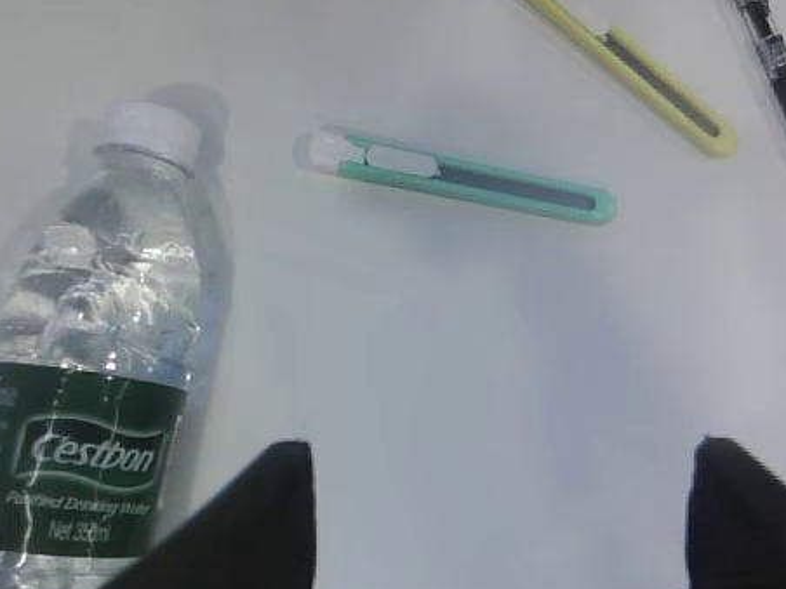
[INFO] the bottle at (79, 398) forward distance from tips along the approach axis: 0.127 m
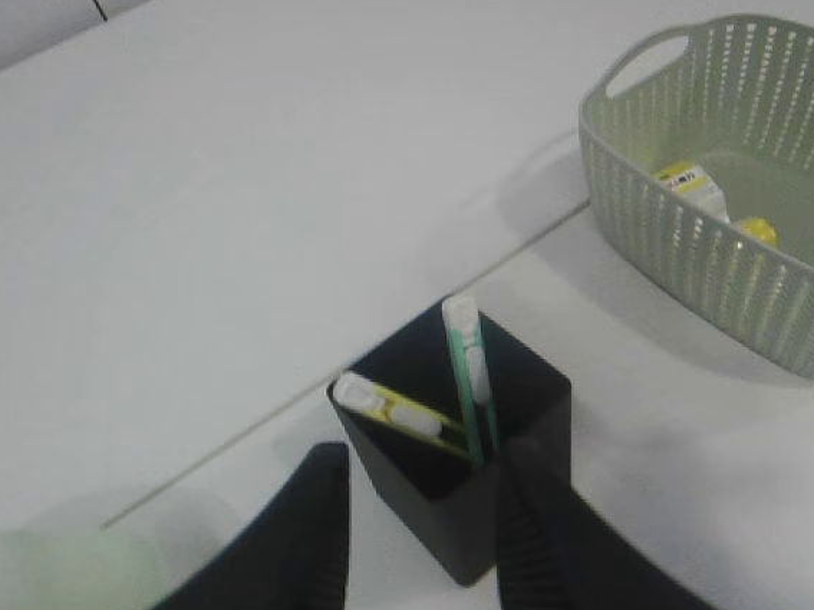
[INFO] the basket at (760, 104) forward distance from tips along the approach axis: 0.374 m
